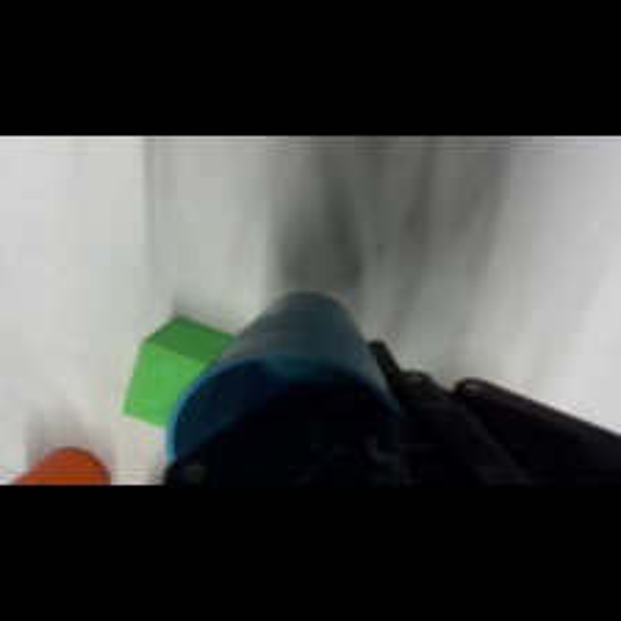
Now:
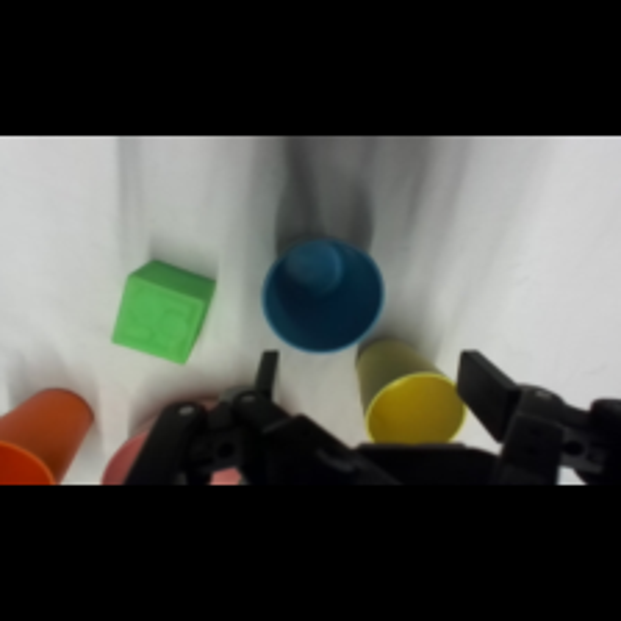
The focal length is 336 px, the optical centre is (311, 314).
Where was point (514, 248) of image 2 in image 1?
[607, 307]
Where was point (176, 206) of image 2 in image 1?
[201, 259]
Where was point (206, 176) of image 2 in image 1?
[235, 227]
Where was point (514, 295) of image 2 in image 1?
[607, 364]
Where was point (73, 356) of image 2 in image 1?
[90, 415]
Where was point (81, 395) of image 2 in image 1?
[97, 456]
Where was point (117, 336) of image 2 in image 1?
[129, 407]
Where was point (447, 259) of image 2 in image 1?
[519, 319]
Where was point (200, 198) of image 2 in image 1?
[228, 250]
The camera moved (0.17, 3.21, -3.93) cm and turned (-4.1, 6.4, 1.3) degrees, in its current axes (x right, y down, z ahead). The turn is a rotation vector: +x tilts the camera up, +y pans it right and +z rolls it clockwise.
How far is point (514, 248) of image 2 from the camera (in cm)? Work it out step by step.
In image 1: (607, 307)
Lens distortion: small
With the camera's turn undone = (607, 307) rotated by (4.1, -6.4, -1.3) degrees = (547, 279)
Parallax in x = 547 - 514 = 33 px
Pixels from centre = 547 - 311 = 236 px
Depth = (focal length × move right - pixels from centre × move ahead) / parallax = (336 × 0.17 - 236 × (-3.93)) / 33 = (57.12 - (-927.48)) / 33 = 984.6 / 33 = 29.8 cm
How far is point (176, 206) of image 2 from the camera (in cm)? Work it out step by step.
In image 1: (201, 259)
Lens distortion: small
With the camera's turn undone = (201, 259) rotated by (4.1, -6.4, -1.3) degrees = (154, 234)
Parallax in y = 234 - 206 = 28 px
Pixels from centre = 234 - 314 = -80 px
Depth = (focal length × move down - pixels from centre × move ahead) / parallax = (336 × 3.21 - (-80) × (-3.93)) / 28 = (1078.56 - 314.4) / 28 = 764.16 / 28 = 27.3 cm
